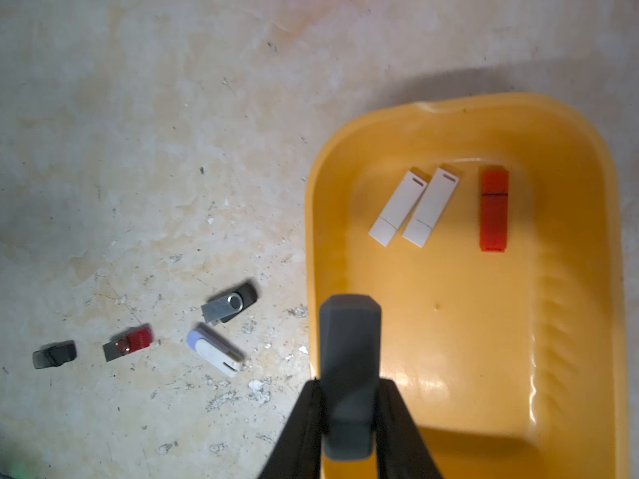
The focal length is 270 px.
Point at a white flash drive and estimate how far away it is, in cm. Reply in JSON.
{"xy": [409, 191], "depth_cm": 22.0}
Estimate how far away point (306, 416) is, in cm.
7.3
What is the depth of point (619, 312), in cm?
13.5
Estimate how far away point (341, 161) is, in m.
0.191
